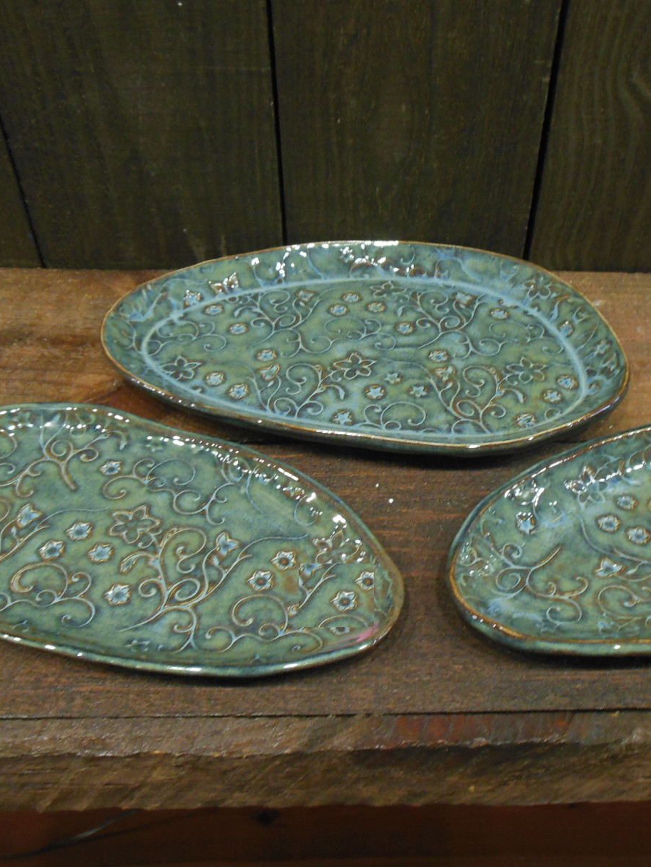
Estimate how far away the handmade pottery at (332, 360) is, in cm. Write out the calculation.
Endpoints: (104, 322), (626, 363)
Actual size ≈ 28.0 cm
Size in pixels = √((626 − 104)² + (363 − 322)²) = 524 px
Focal length ≈ 840 px
Distance from the camera = focal length × actual size ÷ size in pixels = 840 × 28.0 ÷ 524 = 44.9 cm
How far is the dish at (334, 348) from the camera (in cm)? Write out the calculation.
Endpoints: (102, 324), (625, 365)
Actual size ≈ 28.1 cm
Size in pixels = √((625 − 102)² + (365 − 324)²) = 525 px
Distance from the camera = focal length × actual size ÷ size in pixels = 840 × 28.1 ÷ 525 = 45.0 cm
